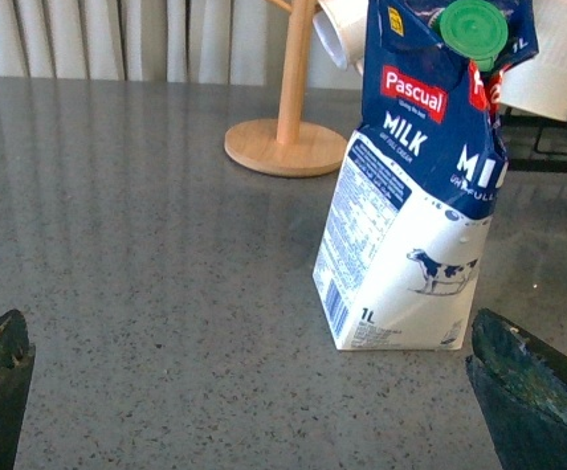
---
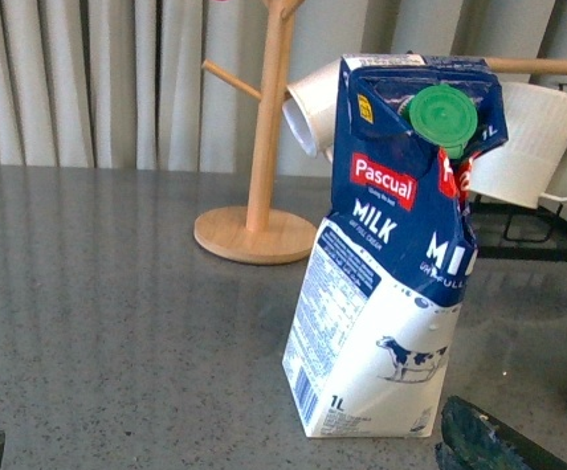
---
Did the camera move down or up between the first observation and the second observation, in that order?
Up.
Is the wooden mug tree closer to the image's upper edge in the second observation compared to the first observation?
No.
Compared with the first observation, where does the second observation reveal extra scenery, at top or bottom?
Top.
